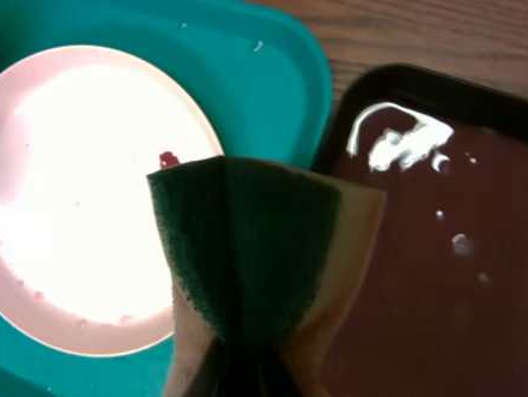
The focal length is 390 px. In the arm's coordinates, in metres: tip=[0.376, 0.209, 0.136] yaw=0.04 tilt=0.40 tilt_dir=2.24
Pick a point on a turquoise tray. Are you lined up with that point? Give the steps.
Turquoise tray: pixel (237, 52)
Spot straight below the gripper: (299, 250)
Error right in the image ~ -0.039 m
Error up in the image ~ 0.115 m
Image right, in the arm's axes = (cos(yaw), sin(yaw)) = (cos(0.04), sin(0.04)) = (0.999, 0.040)
Image up, in the arm's axes = (-sin(yaw), cos(yaw)) = (-0.040, 0.999)
Move = error right * image right + error up * image up = -0.039 * (0.999, 0.040) + 0.115 * (-0.040, 0.999) = (-0.044, 0.113) m
Goal = tip + move = (0.376, 0.209) + (-0.044, 0.113) = (0.332, 0.322) m
Length of the move = sqrt((-0.044)**2 + 0.113**2) = 0.121 m
Lined up (within 0.02 m)? 0.121 >= 0.02, so no
